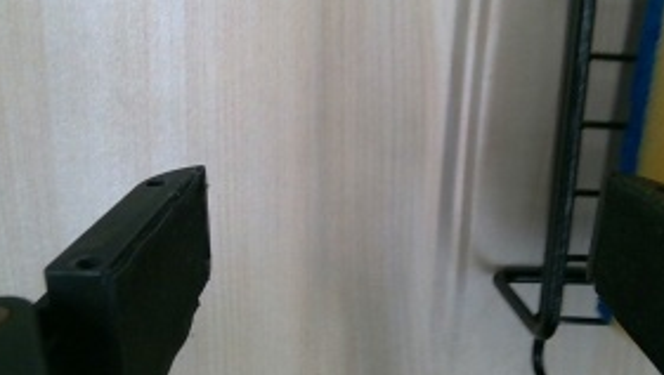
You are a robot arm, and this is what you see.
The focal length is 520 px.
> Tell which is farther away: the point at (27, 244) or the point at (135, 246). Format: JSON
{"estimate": "point at (27, 244)"}
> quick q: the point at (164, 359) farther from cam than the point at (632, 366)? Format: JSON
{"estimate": false}
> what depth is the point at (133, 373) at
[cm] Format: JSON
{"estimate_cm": 7.0}
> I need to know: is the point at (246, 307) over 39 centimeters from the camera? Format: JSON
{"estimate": false}
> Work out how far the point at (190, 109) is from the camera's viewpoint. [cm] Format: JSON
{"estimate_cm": 15.8}
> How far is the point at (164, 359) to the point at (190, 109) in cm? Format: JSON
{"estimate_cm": 9.5}
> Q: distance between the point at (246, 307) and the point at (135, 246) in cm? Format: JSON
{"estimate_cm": 10.7}
